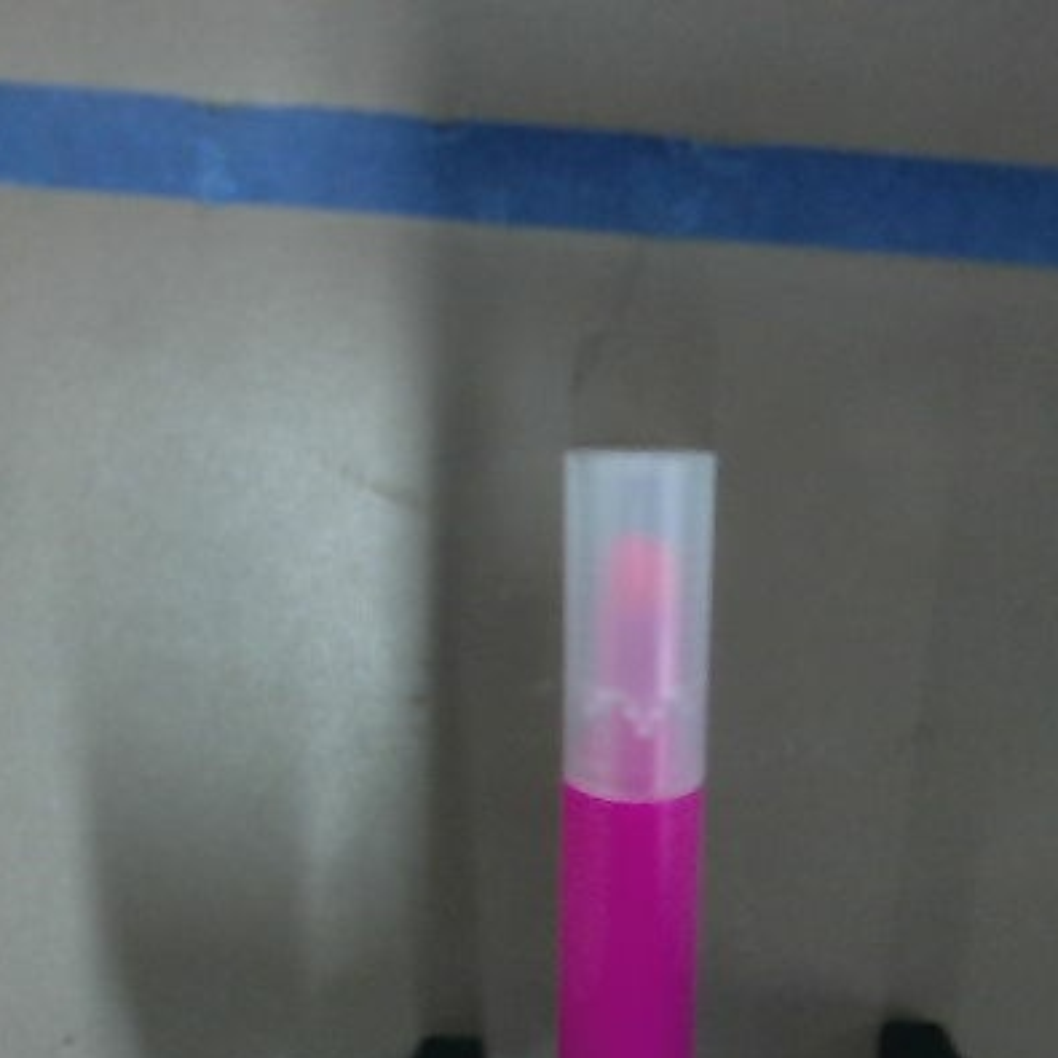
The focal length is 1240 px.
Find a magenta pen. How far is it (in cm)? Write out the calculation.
Location: (636, 644)
Opposite edges: (563, 867), (697, 868)
Apparent size = √((697 - 563)² + (868 - 867)²) = 134 px
Actual size ≈ 1.5 cm
Depth = focal length · actual size / apparent size = 1240 · 1.5 / 134 = 13.9 cm
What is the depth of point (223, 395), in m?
0.128
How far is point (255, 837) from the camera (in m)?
0.138
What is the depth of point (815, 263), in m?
0.129
